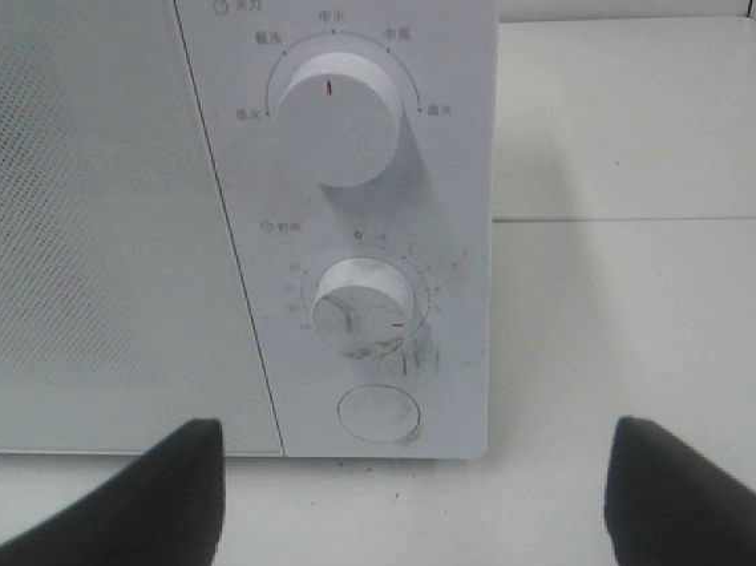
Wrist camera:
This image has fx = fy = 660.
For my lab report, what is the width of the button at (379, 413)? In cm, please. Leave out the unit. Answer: 3.6
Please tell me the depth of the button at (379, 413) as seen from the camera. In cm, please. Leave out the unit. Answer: 28.8
